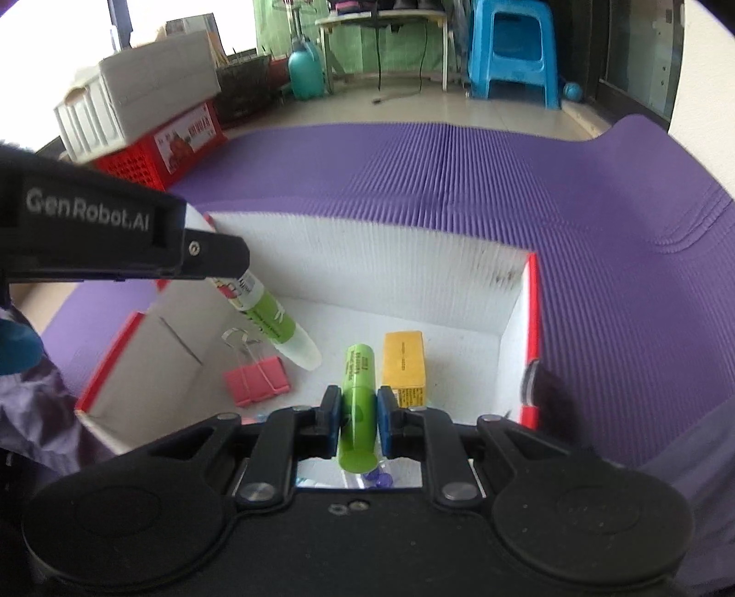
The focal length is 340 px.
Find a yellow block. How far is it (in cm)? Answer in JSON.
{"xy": [403, 358], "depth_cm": 24.6}
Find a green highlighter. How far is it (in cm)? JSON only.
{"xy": [356, 403], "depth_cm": 12.4}
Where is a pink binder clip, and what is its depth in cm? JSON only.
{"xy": [257, 379], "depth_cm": 27.8}
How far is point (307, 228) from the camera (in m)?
0.267
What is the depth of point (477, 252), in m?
0.233
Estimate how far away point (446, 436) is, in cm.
7.9
